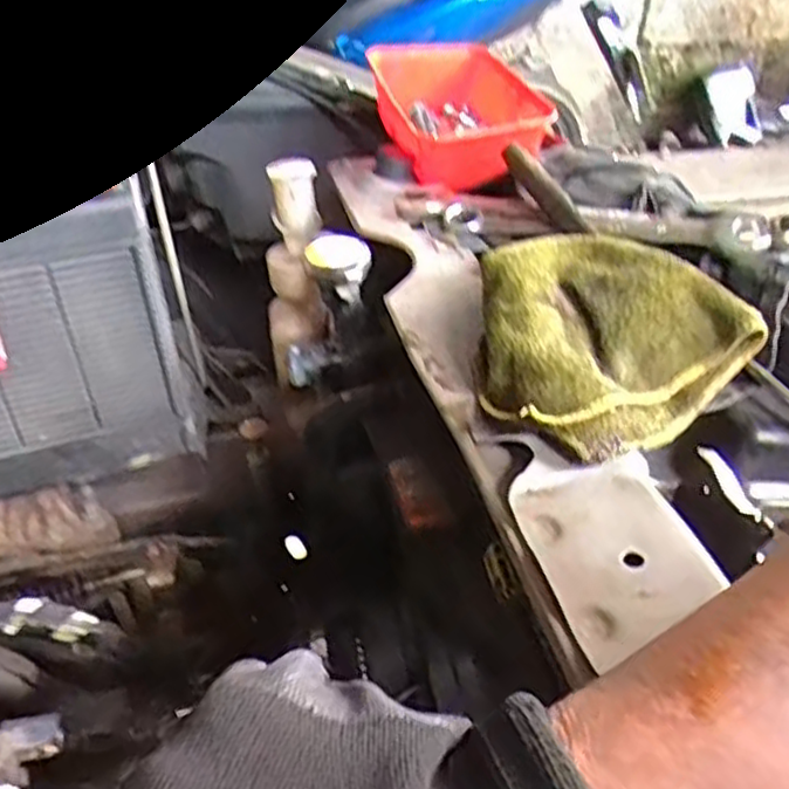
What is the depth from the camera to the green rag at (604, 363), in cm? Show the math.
Opposite edges: (479, 346), (764, 344)
Real span parallel to the image plane ≈ 14.1 cm
Span in the image = √((764 − 479)² + (346 − 344)²) = 285 px
Focal length ≈ 800 px
Depth = focal length × real span / span in the image = 800 × 14.1 / 285 = 39.6 cm
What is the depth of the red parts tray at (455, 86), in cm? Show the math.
Opposite edges: (378, 115), (557, 115)
Real span parallel to the image plane ≈ 14.7 cm
Span in the image = 557 − 378 = 179 px
Depth = focal length × real span / span in the image = 800 × 14.7 / 179 = 65.7 cm
